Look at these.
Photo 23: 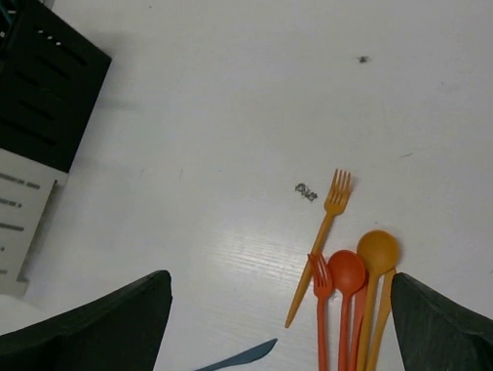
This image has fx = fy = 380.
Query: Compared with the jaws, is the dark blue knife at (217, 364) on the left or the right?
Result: left
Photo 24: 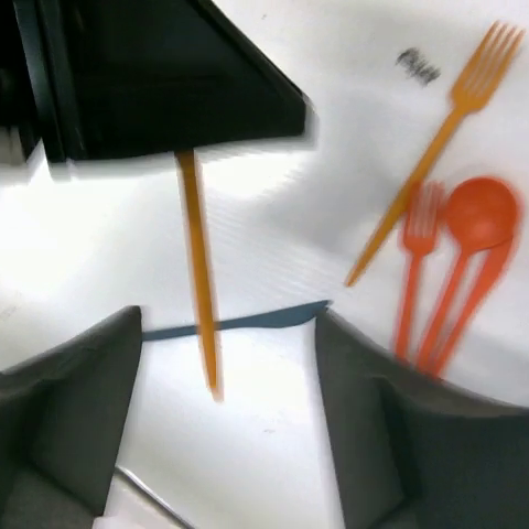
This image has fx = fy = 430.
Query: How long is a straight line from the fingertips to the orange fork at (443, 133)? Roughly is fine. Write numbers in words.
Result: twenty centimetres
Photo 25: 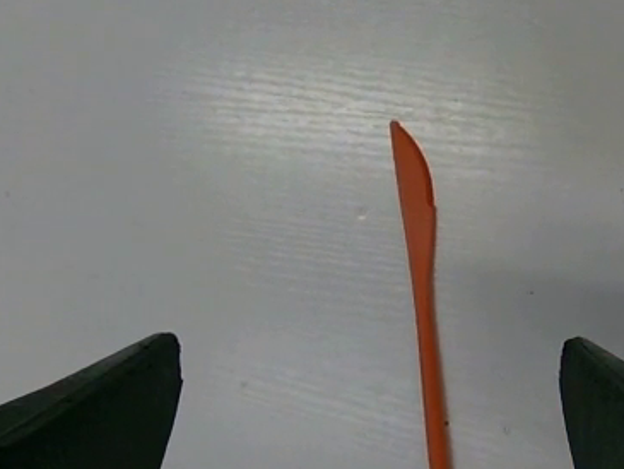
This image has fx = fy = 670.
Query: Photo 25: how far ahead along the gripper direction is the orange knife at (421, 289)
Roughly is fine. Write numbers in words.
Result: nine centimetres
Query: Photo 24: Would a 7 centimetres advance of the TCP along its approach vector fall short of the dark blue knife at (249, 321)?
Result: yes
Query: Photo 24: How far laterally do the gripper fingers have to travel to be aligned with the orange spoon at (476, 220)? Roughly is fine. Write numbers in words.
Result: right: fourteen centimetres
